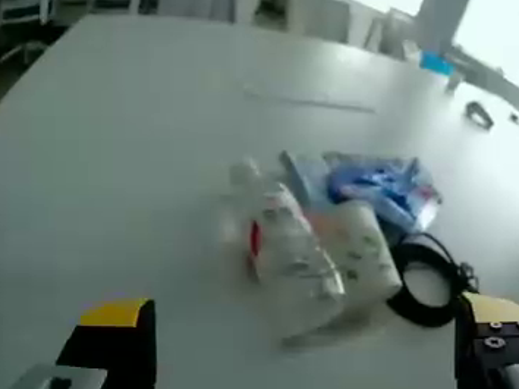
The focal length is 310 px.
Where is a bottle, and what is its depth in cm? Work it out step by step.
Position in the image: (299, 276)
Edge pixels: (250, 255), (314, 232)
Size in pixels = sqrt((314 - 250)**2 + (255 - 232)**2) = 68 px
Physical size ~ 5.3 cm
Depth = focal length * physical size / size in pixels = 310 * 5.3 / 68 = 24.2 cm
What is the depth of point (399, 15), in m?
1.828
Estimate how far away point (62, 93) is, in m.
0.391
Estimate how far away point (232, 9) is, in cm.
148.7
